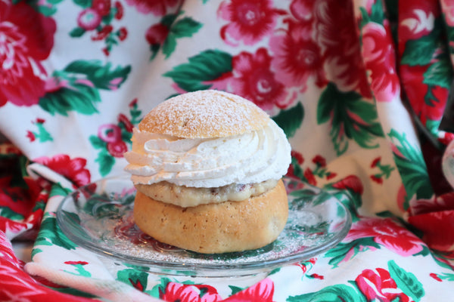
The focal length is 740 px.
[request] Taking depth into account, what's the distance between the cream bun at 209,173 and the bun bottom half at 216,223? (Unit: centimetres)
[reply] About 2.9 cm
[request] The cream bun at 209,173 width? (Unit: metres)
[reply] About 0.093 m
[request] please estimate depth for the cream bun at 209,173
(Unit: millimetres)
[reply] About 396 mm
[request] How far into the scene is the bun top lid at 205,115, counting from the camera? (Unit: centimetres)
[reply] About 40.6 cm
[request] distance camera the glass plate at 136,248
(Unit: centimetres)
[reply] About 40.1 cm
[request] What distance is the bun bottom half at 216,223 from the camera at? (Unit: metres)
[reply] About 0.403 m
